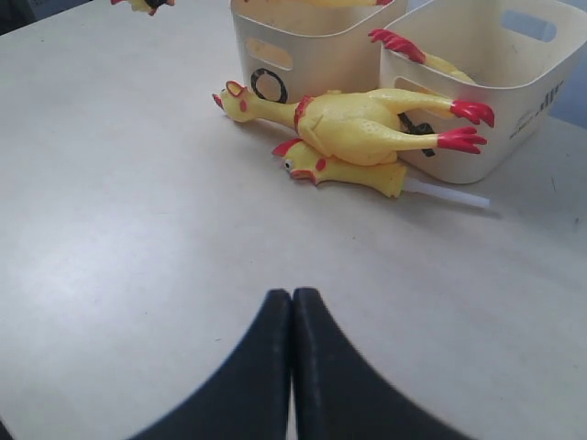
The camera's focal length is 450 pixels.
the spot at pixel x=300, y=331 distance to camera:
3.7 in
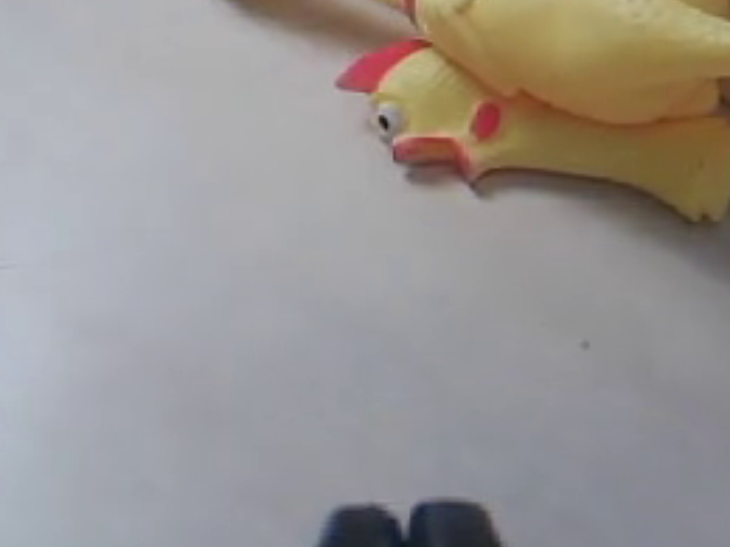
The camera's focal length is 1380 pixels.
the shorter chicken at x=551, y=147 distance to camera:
21.1 in
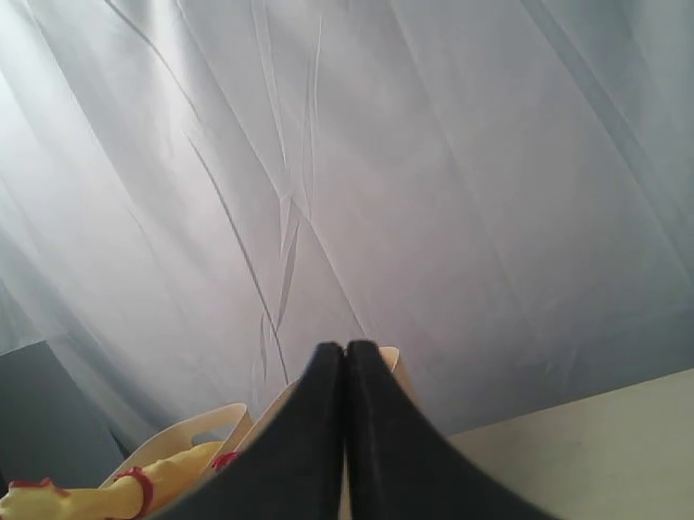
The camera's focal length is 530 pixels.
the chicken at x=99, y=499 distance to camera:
19.8 in
